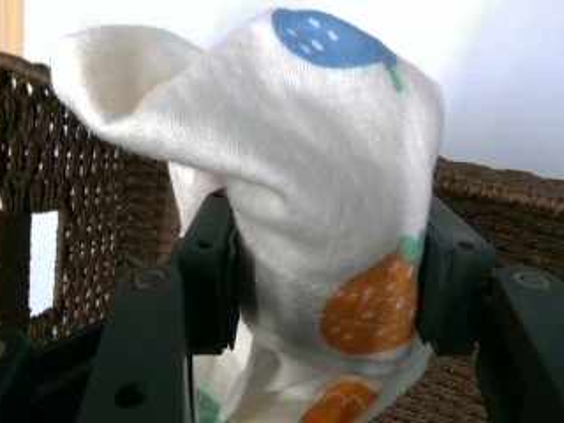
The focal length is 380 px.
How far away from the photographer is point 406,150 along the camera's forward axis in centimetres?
8.1

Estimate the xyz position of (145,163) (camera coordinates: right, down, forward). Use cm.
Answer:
(-11.2, -4.0, 31.7)

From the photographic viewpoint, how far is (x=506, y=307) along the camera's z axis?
0.216 ft

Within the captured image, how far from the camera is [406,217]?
3.22 inches

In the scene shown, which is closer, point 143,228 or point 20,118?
point 20,118

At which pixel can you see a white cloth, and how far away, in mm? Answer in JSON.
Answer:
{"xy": [314, 185], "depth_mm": 76}

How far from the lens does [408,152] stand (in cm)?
8.1

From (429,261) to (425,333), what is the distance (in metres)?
0.02

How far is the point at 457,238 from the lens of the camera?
0.262 ft

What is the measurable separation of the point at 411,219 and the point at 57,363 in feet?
0.24

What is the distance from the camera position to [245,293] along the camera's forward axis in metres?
0.09

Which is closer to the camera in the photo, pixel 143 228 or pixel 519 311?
pixel 519 311

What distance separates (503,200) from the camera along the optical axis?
0.457 ft

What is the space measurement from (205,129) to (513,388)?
2.84 inches

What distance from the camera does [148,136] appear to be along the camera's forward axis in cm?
7.3

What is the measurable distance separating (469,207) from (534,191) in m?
0.11

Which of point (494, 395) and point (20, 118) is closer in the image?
point (494, 395)

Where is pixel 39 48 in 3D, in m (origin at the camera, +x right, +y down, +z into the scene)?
(-0.206, -0.139, 0.329)
